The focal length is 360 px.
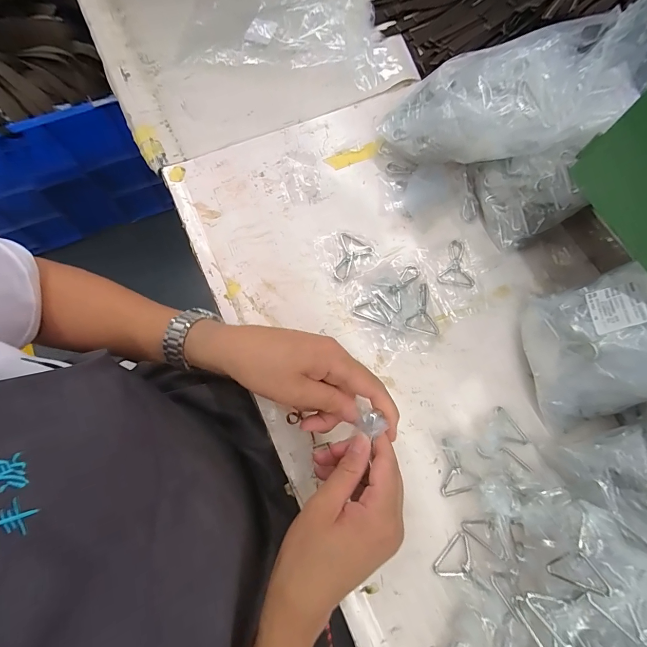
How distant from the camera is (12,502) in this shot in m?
0.174

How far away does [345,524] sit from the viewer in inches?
10.18

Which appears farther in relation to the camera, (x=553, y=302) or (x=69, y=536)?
(x=553, y=302)

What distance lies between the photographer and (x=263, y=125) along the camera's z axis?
52.2 cm

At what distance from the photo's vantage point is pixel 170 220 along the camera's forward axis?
1314 millimetres

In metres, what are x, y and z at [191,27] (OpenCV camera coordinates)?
(-0.205, -0.460, 0.556)

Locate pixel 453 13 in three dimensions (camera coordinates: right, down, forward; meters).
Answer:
(0.210, -0.500, 0.575)

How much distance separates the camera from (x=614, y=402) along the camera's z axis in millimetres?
351

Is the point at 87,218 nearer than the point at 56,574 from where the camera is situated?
No

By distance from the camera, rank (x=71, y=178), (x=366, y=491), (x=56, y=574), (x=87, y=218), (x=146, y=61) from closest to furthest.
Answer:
(x=56, y=574)
(x=366, y=491)
(x=146, y=61)
(x=71, y=178)
(x=87, y=218)

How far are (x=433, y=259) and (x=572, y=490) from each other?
0.291 metres

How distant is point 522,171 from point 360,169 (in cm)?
20.5

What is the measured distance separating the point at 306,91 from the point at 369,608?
0.644m

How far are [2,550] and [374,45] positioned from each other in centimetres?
71.5

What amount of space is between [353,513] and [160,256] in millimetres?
1185

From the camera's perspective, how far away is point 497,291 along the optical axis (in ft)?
1.503

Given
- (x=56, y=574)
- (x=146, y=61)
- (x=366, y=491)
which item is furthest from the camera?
(x=146, y=61)

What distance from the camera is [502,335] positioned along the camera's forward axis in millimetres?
438

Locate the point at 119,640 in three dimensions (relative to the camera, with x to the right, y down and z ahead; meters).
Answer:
(-0.110, 0.172, 0.194)

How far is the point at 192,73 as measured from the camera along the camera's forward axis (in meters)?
0.544

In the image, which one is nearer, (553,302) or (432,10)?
(553,302)

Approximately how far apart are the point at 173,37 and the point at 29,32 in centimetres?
96.3

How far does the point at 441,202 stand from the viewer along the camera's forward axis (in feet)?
1.592
